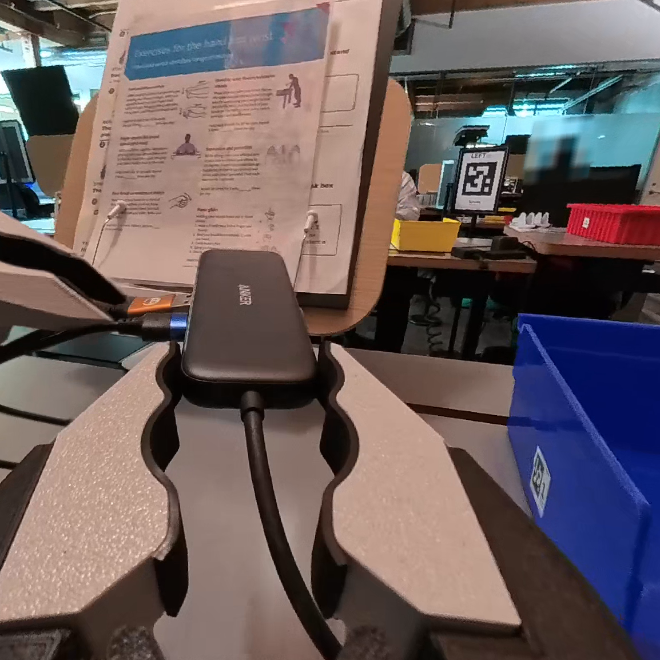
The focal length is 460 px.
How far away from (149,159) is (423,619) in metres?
0.490

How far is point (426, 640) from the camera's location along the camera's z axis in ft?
0.200

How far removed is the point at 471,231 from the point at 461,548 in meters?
2.610

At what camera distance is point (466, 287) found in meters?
1.698

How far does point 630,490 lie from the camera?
0.173 m

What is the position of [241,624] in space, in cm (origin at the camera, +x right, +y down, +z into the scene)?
(-4.4, 14.4, 20.5)

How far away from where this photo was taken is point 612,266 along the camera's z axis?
5.467 feet

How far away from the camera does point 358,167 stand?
43.1cm

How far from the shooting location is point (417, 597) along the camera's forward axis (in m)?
0.064

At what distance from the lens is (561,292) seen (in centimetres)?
177.9

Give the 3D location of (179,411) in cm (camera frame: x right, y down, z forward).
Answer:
(-14.5, 7.8, 41.5)

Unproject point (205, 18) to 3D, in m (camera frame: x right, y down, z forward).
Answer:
(-0.130, -0.306, 0.486)

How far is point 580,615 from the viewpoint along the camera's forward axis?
65mm

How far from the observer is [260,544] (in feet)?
0.853

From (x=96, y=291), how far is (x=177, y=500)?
0.130 m
